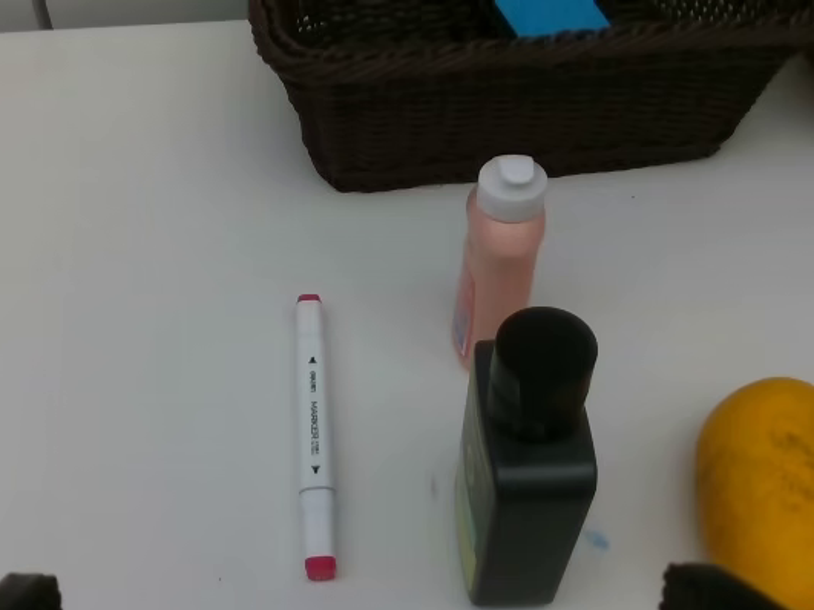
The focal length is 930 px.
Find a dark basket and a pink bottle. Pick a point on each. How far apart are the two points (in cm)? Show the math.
Dark basket: pixel (523, 108), depth ≈ 48.1 cm
Pink bottle: pixel (500, 253), depth ≈ 38.7 cm
Gap across the image ≈ 9.2 cm
Depth gap = 48.1 - 38.7 = 9.4 cm
Total distance = √(gap across the image² + depth gap²) = √(9.2² + 9.4²) = 13.2 cm
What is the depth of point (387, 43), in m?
0.605
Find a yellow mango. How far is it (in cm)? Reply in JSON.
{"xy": [762, 466], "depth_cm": 35.6}
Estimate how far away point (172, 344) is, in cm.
46.8
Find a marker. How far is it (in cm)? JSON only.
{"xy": [311, 439], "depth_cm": 41.4}
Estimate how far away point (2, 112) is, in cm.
58.1
